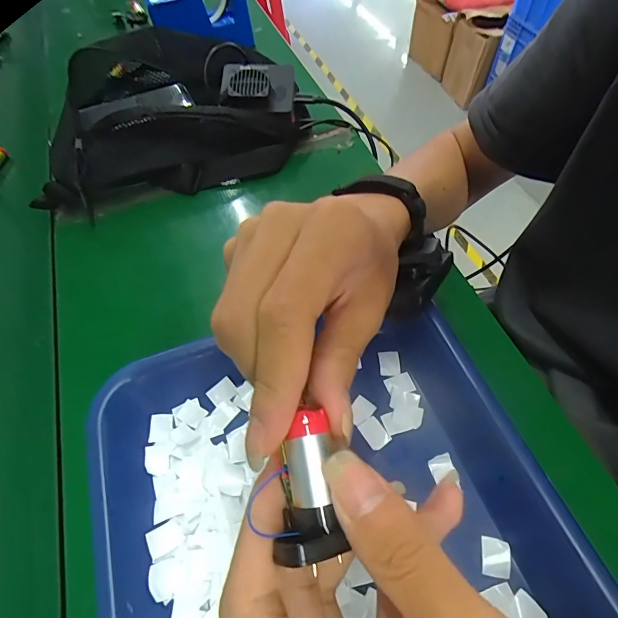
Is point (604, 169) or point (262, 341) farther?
point (604, 169)

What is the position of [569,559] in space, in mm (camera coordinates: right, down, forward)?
(141, 135, 208)

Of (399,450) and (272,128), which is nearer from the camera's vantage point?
(399,450)

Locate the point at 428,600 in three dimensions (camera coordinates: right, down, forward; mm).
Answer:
(29, 71, 94)

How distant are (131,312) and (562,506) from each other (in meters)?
0.37

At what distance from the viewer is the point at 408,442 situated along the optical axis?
0.26 metres

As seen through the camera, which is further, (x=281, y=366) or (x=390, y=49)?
(x=390, y=49)

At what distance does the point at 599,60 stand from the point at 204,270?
32.7 centimetres

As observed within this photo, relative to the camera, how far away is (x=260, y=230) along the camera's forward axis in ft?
0.47

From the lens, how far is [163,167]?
402 millimetres

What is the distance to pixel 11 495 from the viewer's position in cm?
39.1

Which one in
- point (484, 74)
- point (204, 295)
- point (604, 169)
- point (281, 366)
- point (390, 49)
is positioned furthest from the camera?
point (390, 49)

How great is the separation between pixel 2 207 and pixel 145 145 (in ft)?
0.78

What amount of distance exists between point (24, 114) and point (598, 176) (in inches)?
34.90

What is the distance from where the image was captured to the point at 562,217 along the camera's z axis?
0.913 feet

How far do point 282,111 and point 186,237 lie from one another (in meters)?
0.17

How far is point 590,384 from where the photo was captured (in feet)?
0.96

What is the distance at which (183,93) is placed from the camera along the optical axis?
44.3 centimetres

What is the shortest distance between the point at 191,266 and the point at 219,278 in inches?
1.20

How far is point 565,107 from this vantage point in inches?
9.64

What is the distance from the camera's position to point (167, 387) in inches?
11.02

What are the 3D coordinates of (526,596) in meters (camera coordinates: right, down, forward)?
(0.122, 0.161, 0.216)

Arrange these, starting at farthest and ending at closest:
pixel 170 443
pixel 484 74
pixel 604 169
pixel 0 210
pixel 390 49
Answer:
pixel 390 49 > pixel 484 74 > pixel 0 210 > pixel 170 443 > pixel 604 169
